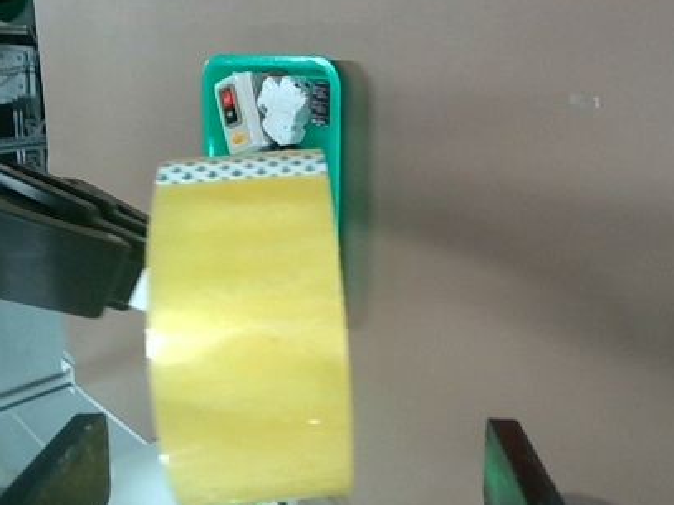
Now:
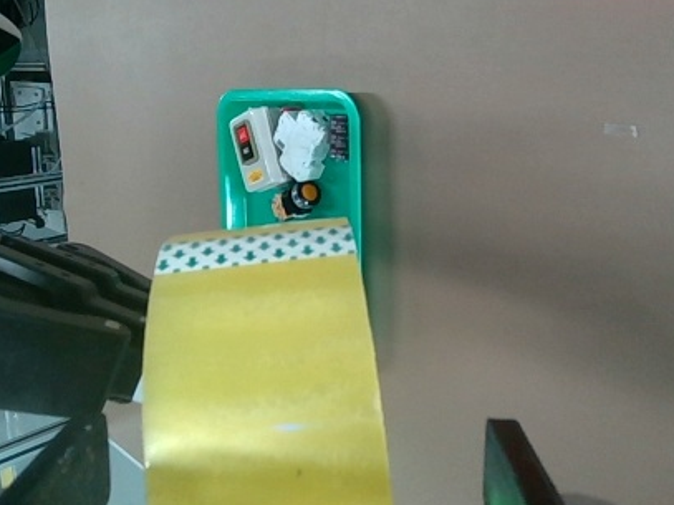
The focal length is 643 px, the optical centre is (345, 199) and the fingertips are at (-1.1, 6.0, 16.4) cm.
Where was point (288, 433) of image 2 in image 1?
[266, 308]
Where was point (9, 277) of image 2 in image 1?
[22, 196]
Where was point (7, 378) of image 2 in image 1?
[24, 275]
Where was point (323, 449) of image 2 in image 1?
[294, 321]
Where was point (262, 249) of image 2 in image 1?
[247, 168]
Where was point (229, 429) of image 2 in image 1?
[217, 305]
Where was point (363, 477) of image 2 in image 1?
[326, 346]
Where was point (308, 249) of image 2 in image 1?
[286, 169]
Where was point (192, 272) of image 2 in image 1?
[188, 184]
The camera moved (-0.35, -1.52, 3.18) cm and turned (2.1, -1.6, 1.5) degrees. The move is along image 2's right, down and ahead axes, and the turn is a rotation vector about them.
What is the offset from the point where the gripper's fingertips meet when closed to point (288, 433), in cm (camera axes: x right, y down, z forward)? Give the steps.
Match in image 1: (266, 308)
Lens distortion: small
Corrected for the turn = (266, 308) rotated by (-2.1, 1.6, -1.5) degrees = (287, 334)
Parallax in y = 334 − 433 = -99 px
Pixels from centre = 334 − 199 = 135 px
Depth = (focal length × move down − pixels from centre × move ahead) / parallax = (643 × (-1.52) − 135 × 3.18) / (-99) = (-977.36 − 429.3) / (-99) = -1406.66 / (-99) = 14.2 cm
Right of the camera = (x − centre x) × depth / focal length = (288 − 345) × 14.2 / 643 = -1.3 cm
Down from the camera = (y − centre y) × depth / focal length = (433 − 199) × 14.2 / 643 = 5.2 cm
From the fingertips = (right, down, depth) − fingertips = (-1.3, 5.2, 14.2) − (-1.1, 6.0, 16.4) = (-0.2, -0.8, -2.2) cm
If I closed now, would that point be between the fingertips? maybe
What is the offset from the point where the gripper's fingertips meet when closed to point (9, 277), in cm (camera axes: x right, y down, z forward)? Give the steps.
Match in image 1: (22, 196)
Lens distortion: small
Corrected for the turn = (22, 196) rotated by (-2.1, 1.6, -1.5) degrees = (44, 228)
Parallax in y = 228 − 277 = -49 px
Pixels from centre = 228 − 199 = 29 px
Depth = (focal length × move down − pixels from centre × move ahead) / parallax = (643 × (-1.52) − 29 × 3.18) / (-49) = (-977.36 − 92.22) / (-49) = -1069.58 / (-49) = 21.8 cm
Right of the camera = (x − centre x) × depth / focal length = (9 − 345) × 21.8 / 643 = -11.4 cm
Down from the camera = (y − centre y) × depth / focal length = (277 − 199) × 21.8 / 643 = 2.6 cm
From the fingertips = (right, down, depth) − fingertips = (-11.4, 2.6, 21.8) − (-1.1, 6.0, 16.4) = (-10.3, -3.4, 5.4) cm
If I closed now, would that point be between the fingertips? no
